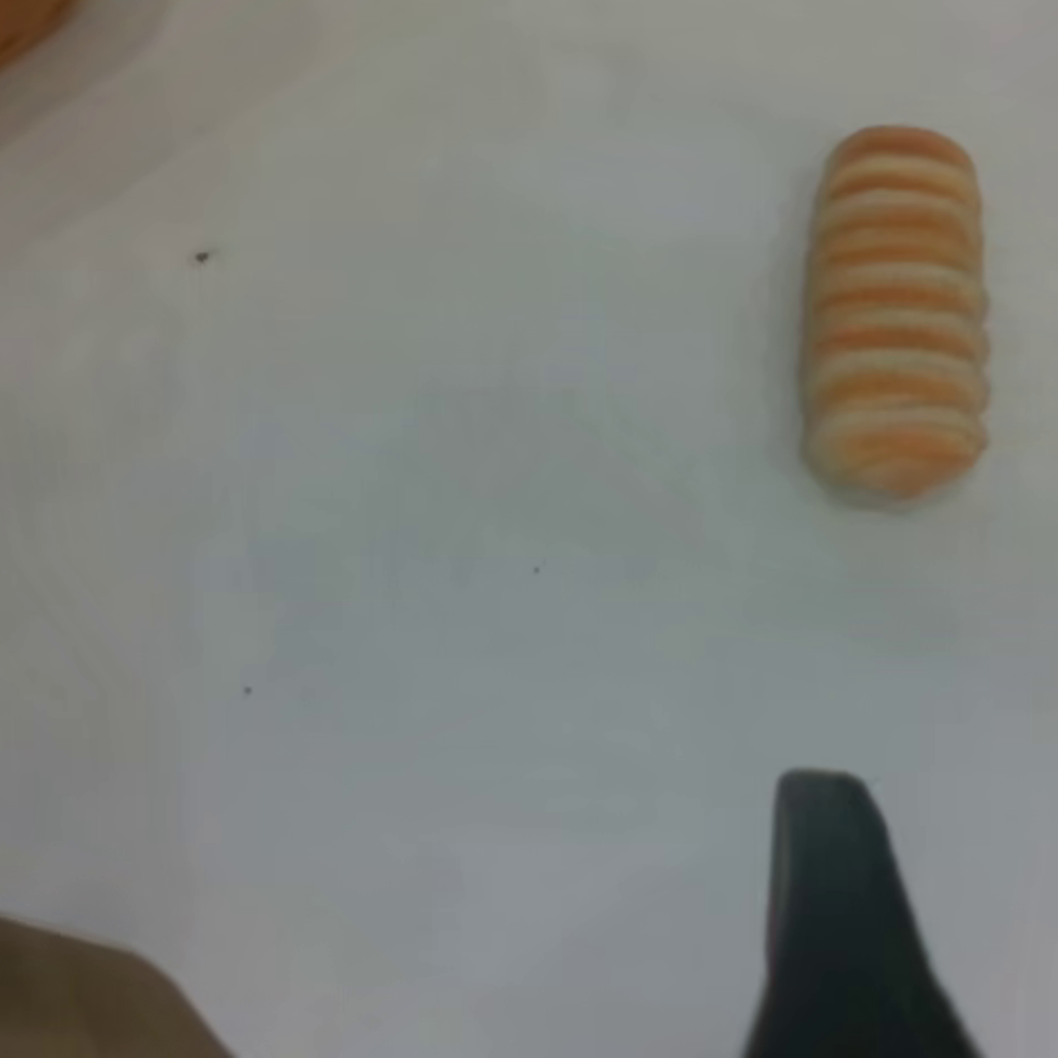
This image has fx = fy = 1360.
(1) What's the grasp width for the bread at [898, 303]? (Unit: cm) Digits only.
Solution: 6.1
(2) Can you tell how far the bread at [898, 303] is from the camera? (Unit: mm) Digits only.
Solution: 464
